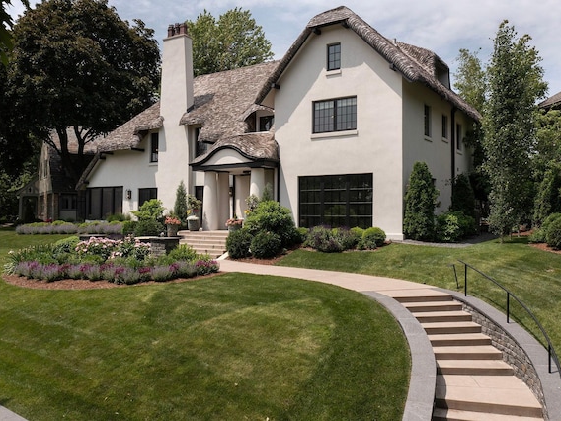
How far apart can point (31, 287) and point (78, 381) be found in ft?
20.0

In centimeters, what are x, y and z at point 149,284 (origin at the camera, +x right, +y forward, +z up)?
(-343, 1177, -193)

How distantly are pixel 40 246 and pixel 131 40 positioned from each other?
2299 cm

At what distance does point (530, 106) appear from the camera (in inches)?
590

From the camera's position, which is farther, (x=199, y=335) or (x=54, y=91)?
(x=54, y=91)

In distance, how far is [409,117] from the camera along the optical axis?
17.2 meters

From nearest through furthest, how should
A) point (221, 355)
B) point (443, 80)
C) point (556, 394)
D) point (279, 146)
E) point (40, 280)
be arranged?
point (556, 394), point (221, 355), point (40, 280), point (279, 146), point (443, 80)

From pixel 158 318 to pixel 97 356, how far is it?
141 centimetres

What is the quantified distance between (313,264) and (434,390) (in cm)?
881

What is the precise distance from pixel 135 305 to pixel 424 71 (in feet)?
50.5

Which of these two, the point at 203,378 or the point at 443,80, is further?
the point at 443,80

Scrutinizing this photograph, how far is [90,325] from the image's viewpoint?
939 centimetres

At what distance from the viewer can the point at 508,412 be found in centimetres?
651

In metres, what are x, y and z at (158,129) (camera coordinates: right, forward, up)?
(-6.56, 24.14, 4.33)

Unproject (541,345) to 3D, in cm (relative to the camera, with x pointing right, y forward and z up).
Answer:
(444, 758, -229)

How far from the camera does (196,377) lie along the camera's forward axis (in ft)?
23.2

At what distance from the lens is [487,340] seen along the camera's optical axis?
336 inches

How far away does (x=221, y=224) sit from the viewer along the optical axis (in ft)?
69.8

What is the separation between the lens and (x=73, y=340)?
29.3 feet

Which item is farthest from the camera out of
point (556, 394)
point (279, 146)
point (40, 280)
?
point (279, 146)

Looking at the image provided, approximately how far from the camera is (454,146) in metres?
22.2

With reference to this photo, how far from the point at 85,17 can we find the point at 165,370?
31260mm

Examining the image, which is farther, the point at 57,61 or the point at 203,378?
the point at 57,61
